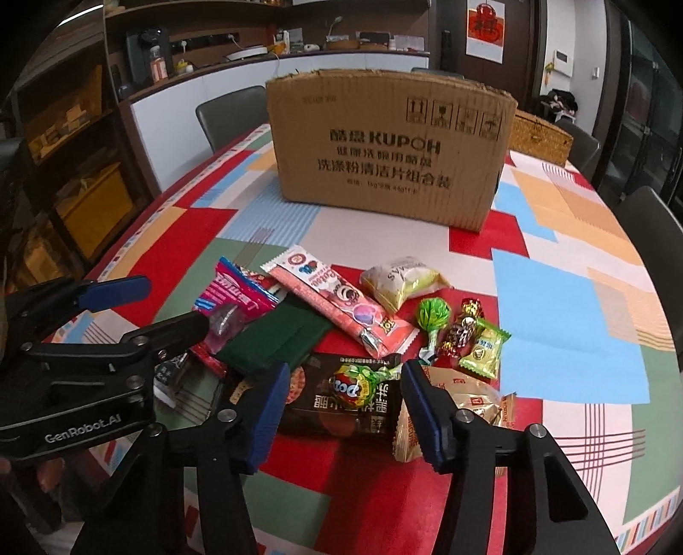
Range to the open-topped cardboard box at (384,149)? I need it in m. 0.212 m
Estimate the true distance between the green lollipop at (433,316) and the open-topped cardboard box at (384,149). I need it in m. 0.154 m
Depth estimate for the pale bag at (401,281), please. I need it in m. 0.179 m
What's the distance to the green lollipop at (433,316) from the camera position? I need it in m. 0.170 m
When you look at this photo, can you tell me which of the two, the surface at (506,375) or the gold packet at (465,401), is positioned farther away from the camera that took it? The surface at (506,375)
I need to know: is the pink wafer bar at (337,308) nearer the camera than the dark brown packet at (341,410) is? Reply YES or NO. NO
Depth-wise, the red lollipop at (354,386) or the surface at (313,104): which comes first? The red lollipop at (354,386)
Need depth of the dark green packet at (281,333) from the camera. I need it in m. 0.166 m
